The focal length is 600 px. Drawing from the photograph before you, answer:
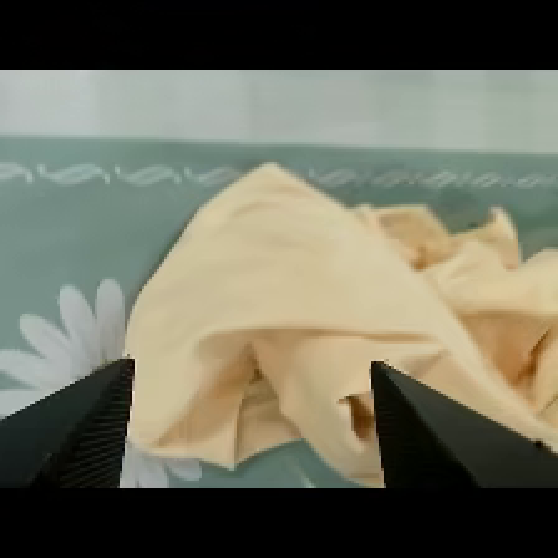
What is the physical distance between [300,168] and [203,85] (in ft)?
0.218

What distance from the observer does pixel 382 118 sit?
34.4 cm

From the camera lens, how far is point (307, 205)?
0.314m

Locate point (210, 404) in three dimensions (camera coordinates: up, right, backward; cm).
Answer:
(-6.0, -2.5, -30.6)

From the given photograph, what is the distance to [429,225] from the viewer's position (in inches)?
13.78

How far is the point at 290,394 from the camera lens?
11.75 inches

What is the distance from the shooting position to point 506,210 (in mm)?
377

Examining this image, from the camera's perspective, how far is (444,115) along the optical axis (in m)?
0.360

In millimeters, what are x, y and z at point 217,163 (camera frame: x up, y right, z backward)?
(65, -22, -308)

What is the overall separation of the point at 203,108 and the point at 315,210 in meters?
0.078

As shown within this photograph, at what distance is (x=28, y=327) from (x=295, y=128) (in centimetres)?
17.1

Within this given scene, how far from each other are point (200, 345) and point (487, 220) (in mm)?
200

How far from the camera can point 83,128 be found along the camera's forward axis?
28.2 cm

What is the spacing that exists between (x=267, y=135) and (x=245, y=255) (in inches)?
2.66

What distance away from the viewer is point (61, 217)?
0.912ft

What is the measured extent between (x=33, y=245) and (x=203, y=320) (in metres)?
0.085

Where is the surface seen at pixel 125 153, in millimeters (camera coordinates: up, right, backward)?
(66, -65, -290)

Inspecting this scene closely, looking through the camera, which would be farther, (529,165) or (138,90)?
(529,165)

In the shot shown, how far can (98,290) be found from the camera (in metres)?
0.284
